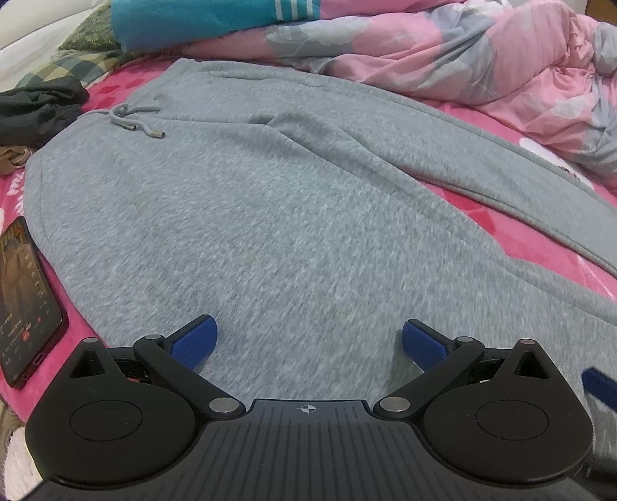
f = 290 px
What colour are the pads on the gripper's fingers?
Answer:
Dark blue
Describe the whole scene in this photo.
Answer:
A pair of grey sweatpants or a similar garment is spread out on a pink patterned sheet, with rumpled bedding behind it. A dark phone-like object lies at the left edge, near a dark piece of cloth. The black gripper with blue pads reaches in from the bottom of the view.
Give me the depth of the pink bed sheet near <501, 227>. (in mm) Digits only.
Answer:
227
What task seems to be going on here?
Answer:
The gripper seems to be handling or folding a garment laid out on a bed.
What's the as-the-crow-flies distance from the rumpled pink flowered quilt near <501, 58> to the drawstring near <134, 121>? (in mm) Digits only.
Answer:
563
